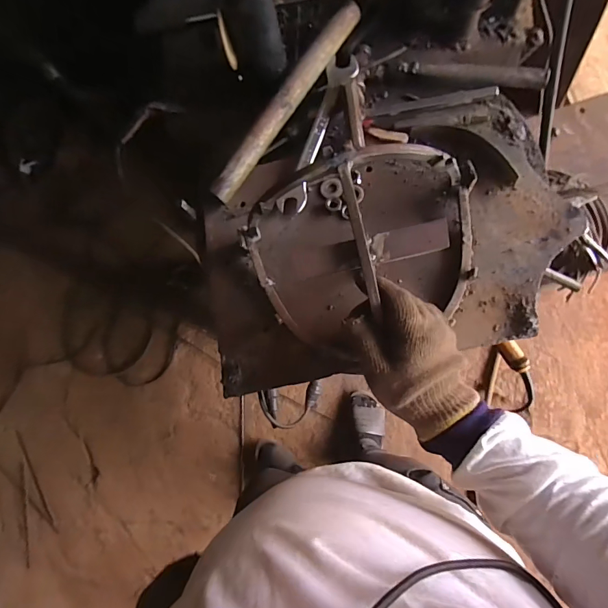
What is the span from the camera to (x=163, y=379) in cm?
131.8

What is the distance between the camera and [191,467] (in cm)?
124.0

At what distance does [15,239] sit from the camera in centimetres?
141.5

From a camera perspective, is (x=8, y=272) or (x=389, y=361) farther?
(x=8, y=272)

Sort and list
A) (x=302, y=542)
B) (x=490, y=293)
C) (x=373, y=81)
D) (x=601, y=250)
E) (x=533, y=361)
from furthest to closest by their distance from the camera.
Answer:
(x=533, y=361) → (x=601, y=250) → (x=373, y=81) → (x=490, y=293) → (x=302, y=542)

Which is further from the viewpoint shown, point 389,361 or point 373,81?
point 373,81

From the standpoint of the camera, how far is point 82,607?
119.7cm

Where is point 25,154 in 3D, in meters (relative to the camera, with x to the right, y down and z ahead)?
(-0.933, -0.501, 1.284)

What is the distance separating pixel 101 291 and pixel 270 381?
3.770 feet

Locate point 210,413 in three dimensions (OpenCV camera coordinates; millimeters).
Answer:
(-314, 365, 1308)

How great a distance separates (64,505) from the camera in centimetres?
127.4

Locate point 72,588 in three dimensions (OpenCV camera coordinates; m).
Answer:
(-0.701, 0.859, 1.180)

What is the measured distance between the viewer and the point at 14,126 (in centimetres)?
124.8

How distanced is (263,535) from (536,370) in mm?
1118

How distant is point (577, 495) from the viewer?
0.290 meters

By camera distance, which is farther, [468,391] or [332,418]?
[332,418]

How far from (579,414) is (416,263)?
3.340ft

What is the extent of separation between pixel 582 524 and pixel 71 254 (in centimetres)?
157.0

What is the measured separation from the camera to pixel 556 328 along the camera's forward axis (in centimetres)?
116.4

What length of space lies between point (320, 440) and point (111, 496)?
28.02 inches

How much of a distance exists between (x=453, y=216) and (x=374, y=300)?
0.169 m

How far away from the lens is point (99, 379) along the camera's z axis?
1.317m

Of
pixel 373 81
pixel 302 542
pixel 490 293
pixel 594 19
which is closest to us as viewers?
pixel 302 542
